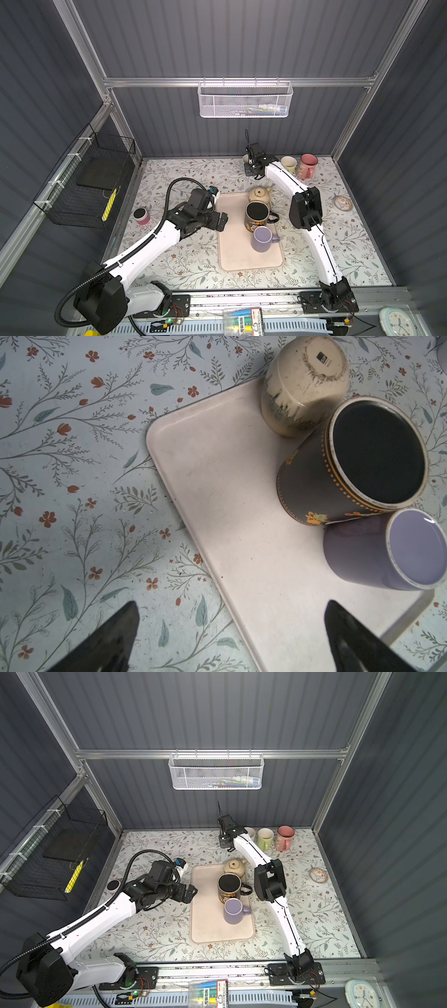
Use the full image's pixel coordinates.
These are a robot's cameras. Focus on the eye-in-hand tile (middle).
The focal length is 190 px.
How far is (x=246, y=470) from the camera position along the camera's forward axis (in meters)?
0.262

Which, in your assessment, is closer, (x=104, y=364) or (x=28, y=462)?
(x=28, y=462)

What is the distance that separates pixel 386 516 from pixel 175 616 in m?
0.247

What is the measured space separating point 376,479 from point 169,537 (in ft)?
0.723

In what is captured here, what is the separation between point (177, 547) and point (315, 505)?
0.543ft

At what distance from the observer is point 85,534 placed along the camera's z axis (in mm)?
223

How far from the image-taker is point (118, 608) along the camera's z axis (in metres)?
0.213

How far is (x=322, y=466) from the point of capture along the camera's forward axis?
16.4 centimetres

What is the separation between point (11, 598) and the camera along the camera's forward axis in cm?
20.3

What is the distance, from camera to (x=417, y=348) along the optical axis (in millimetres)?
364

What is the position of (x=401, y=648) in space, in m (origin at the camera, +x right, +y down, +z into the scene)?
(0.240, 0.182, 0.242)

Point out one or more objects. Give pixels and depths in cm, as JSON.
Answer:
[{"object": "tray", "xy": [224, 466], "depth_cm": 25.8}]

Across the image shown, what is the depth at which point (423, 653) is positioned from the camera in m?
0.245

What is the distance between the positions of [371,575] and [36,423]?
1.389 feet

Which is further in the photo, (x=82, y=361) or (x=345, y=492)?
(x=82, y=361)

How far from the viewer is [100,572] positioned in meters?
0.218

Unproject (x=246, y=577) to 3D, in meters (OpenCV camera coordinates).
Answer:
(0.028, 0.086, 0.233)

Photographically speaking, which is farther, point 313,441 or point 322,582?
point 322,582
